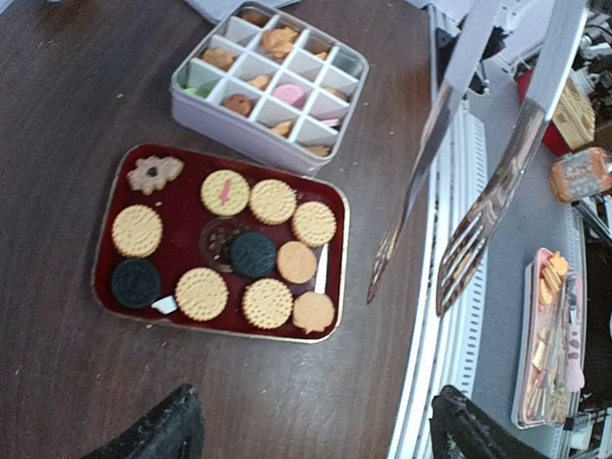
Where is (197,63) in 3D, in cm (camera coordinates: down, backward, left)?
(-17.9, -28.1, 11.9)

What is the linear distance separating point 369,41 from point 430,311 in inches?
17.07

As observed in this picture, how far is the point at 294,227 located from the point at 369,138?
0.574 ft

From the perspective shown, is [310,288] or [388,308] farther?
[388,308]

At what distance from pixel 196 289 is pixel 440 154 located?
0.40 metres

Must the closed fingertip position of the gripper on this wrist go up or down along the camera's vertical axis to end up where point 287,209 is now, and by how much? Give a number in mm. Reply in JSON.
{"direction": "up", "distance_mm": 83}

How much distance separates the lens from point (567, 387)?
0.41 metres

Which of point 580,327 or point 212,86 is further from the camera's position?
point 580,327

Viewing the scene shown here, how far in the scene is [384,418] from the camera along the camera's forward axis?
33.1 cm

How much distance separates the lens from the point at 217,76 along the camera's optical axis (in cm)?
29.0

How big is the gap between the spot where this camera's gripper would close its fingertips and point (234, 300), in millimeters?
216

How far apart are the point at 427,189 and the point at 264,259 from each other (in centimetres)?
25.9

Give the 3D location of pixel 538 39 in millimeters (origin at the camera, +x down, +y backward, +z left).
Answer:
(-507, -572, -570)

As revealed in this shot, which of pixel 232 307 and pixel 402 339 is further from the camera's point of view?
pixel 402 339

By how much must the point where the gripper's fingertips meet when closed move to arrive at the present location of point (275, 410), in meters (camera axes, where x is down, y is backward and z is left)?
(0.118, -0.196, 0.040)

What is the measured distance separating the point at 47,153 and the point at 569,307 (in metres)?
0.81

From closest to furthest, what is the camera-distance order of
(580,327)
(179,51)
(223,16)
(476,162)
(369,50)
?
(179,51), (223,16), (369,50), (476,162), (580,327)

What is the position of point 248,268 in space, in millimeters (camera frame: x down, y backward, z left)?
(27, -296, 62)

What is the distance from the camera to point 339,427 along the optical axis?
0.31 m

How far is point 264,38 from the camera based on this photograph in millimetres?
323

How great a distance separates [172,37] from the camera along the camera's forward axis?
0.33m

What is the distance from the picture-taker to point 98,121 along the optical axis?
0.28 metres

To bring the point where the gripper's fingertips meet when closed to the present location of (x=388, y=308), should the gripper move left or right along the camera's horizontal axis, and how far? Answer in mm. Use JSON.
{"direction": "right", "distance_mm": 86}

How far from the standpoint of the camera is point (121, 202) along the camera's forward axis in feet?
0.88

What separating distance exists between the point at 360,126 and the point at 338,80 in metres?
0.07

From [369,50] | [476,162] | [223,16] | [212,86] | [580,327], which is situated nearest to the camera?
[212,86]

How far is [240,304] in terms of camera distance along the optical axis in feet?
0.97
